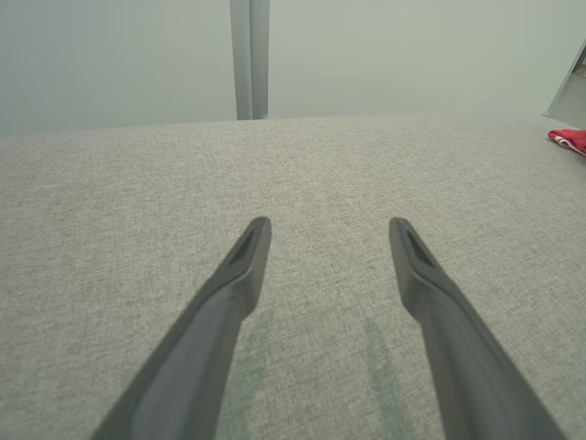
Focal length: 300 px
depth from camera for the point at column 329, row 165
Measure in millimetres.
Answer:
236 mm
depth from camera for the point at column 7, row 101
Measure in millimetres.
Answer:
490 mm
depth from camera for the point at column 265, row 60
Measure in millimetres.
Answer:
579 mm
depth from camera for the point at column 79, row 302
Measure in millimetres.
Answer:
134 mm
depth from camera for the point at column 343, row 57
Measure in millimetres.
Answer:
617 mm
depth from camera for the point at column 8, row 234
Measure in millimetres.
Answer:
162 mm
